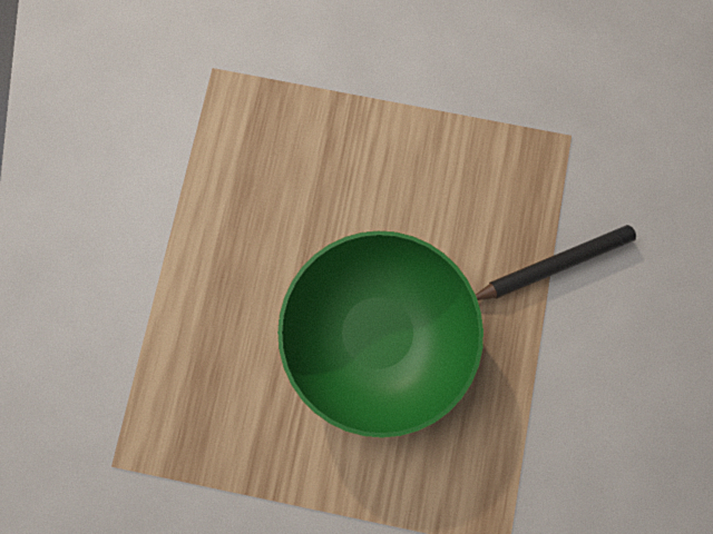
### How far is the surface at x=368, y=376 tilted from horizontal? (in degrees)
10 degrees

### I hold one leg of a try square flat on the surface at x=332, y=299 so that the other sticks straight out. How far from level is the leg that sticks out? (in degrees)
53 degrees

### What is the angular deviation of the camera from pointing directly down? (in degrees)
8 degrees

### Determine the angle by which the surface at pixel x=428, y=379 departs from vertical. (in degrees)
43 degrees

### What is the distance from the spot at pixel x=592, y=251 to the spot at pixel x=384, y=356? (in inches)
7.0 in

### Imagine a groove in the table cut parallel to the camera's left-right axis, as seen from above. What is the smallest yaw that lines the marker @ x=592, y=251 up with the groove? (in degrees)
23 degrees

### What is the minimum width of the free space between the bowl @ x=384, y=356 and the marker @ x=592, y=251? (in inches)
0.8 in

